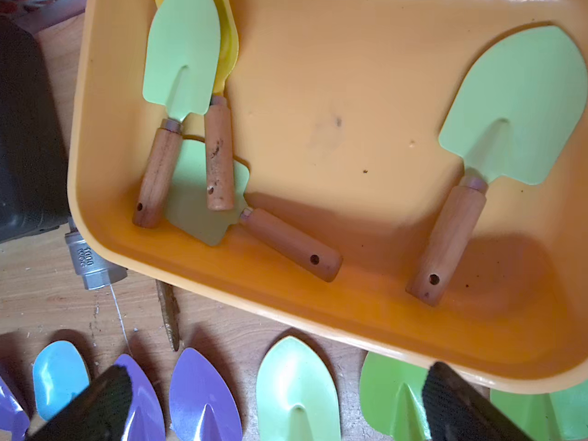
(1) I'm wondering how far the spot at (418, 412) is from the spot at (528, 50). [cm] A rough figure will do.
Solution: 26 centimetres or so.
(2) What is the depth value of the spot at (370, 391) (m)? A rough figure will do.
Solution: The depth is 0.26 metres.
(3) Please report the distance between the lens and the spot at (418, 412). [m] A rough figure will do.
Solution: Depth: 0.26 metres.
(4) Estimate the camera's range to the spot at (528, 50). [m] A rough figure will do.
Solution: Its depth is about 0.21 metres.
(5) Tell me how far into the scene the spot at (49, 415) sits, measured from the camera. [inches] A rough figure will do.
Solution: It's about 13 inches away.
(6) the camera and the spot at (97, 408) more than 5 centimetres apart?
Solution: Yes.
